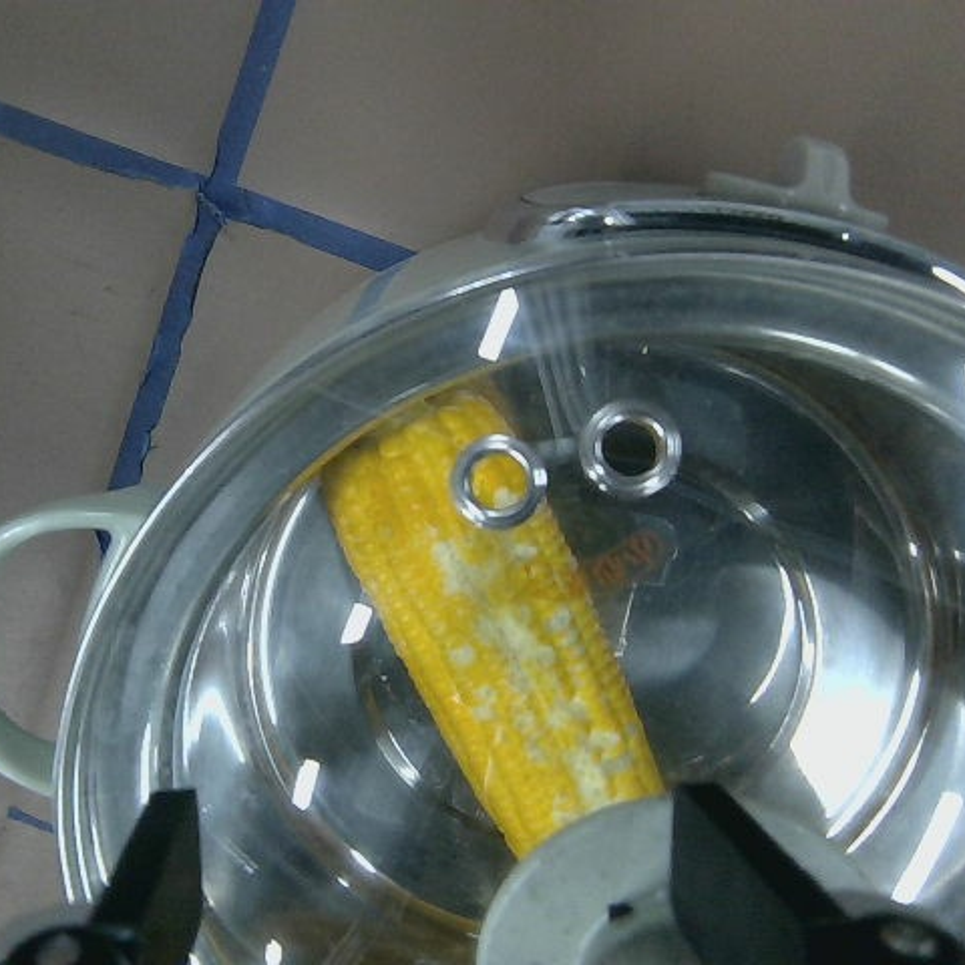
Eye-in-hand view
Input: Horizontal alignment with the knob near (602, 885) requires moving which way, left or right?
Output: Right.
